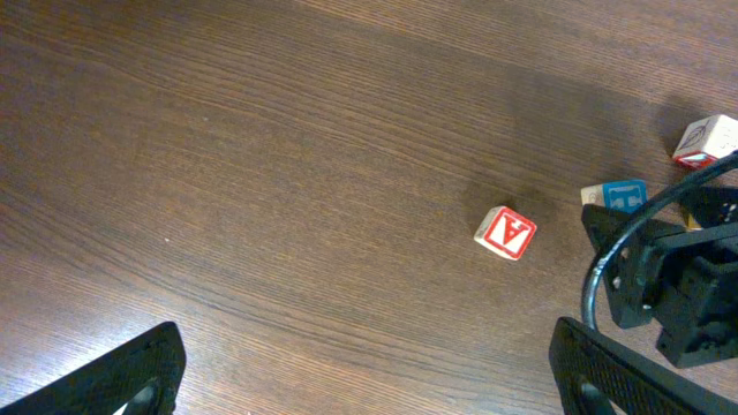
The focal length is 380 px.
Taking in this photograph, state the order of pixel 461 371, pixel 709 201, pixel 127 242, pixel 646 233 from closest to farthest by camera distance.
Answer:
1. pixel 646 233
2. pixel 709 201
3. pixel 461 371
4. pixel 127 242

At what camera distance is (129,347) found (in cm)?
7.6

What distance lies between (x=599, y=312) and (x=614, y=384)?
0.264m

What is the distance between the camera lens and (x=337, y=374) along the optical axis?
30.1 centimetres

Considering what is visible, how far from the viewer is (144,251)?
0.316 metres

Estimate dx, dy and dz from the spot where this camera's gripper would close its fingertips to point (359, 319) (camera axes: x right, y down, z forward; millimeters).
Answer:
(-7, 56, 208)

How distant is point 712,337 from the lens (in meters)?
0.181

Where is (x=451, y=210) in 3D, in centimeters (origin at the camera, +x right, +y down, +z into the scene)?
(6.6, 0.1, 30.5)

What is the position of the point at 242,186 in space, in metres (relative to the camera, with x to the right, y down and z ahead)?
(-0.107, -0.019, 0.315)

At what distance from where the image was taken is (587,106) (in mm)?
304

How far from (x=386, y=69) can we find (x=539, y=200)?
0.165 m

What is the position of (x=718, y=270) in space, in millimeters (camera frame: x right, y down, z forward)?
(155, 27, 165)

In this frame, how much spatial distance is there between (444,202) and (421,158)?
0.041m

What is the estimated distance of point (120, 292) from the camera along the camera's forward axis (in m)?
0.315

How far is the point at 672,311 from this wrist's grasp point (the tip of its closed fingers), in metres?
0.180

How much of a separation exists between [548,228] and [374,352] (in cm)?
17.1

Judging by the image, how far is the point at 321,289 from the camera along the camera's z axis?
306 millimetres

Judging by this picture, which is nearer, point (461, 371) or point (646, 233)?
point (646, 233)

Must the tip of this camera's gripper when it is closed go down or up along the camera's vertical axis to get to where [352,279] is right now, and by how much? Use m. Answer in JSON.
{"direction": "down", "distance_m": 0.024}

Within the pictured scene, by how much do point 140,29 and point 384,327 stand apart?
33.6 cm

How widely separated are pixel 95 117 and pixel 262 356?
0.837 feet

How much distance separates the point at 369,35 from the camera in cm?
31.8

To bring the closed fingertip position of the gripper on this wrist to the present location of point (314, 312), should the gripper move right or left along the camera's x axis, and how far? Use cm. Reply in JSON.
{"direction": "left", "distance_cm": 4.4}

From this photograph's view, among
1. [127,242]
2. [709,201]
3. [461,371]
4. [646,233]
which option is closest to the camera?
[646,233]

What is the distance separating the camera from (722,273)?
163 millimetres

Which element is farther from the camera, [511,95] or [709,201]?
[511,95]
